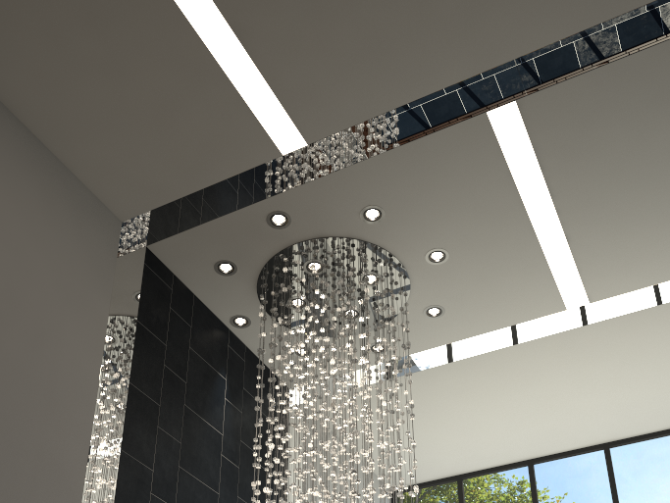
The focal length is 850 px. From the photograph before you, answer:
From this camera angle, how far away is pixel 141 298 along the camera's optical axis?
663 cm

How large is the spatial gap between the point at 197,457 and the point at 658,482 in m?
5.20

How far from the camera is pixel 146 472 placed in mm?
5890

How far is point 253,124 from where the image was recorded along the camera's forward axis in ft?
20.0

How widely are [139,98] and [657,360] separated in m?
5.30

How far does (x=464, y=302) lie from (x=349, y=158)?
6.22 ft

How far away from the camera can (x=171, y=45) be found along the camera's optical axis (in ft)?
18.6

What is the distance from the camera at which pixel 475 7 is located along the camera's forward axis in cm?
550

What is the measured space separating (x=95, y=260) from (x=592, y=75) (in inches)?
140

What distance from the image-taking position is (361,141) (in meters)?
6.21

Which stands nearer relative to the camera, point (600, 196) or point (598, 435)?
point (600, 196)

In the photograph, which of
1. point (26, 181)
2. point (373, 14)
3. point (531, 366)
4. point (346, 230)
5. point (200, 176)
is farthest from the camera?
point (531, 366)

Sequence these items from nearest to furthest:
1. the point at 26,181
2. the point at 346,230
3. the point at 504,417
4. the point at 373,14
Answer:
1. the point at 373,14
2. the point at 26,181
3. the point at 346,230
4. the point at 504,417

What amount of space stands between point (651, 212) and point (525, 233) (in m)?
0.94

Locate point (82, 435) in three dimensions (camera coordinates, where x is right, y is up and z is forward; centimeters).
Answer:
(-166, -118, 542)

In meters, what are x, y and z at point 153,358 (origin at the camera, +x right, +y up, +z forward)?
(-1.39, -0.80, 6.49)

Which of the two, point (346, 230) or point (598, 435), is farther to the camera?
point (598, 435)

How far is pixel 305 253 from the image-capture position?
702 cm

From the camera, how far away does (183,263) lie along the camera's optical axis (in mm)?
7108

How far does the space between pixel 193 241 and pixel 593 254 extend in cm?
321

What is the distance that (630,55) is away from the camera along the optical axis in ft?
18.8

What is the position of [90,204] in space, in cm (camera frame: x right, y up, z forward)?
(-178, 33, 646)

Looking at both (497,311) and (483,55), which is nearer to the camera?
(483,55)
